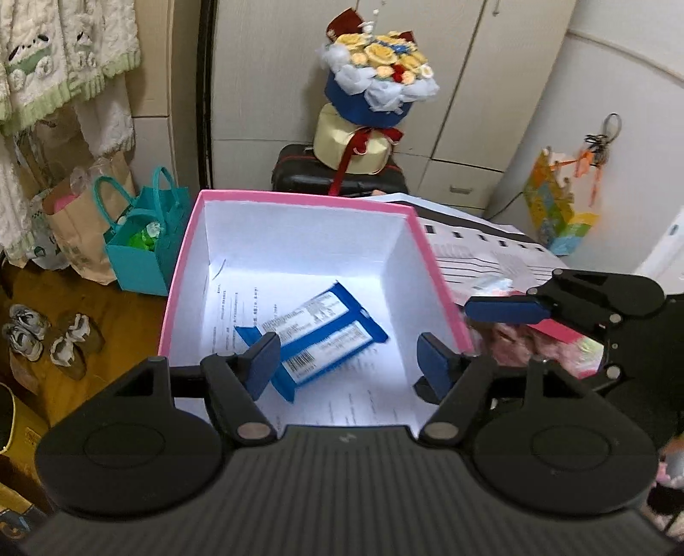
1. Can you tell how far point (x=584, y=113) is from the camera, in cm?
Point (x=584, y=113) sits about 70.3 centimetres away.
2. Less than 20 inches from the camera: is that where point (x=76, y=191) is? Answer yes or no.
no
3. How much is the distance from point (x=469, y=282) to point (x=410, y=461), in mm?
398 millimetres or so.
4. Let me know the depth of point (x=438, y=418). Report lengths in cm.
Point (x=438, y=418) sits about 6.3 centimetres away.
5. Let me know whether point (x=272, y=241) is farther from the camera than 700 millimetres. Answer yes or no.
no
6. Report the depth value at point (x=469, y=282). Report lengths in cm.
The depth is 41.4 centimetres.
